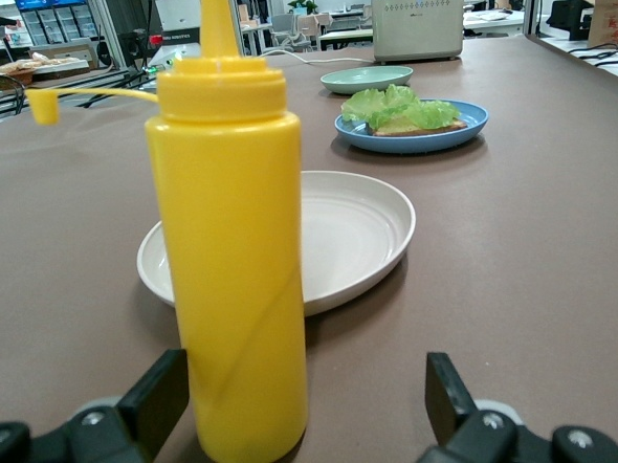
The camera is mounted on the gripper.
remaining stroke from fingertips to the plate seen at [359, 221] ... 6.6 in
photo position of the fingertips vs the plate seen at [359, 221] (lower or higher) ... lower
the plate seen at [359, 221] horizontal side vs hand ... right
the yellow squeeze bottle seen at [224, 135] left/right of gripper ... left
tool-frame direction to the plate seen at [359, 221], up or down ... up
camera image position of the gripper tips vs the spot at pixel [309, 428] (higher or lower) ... higher
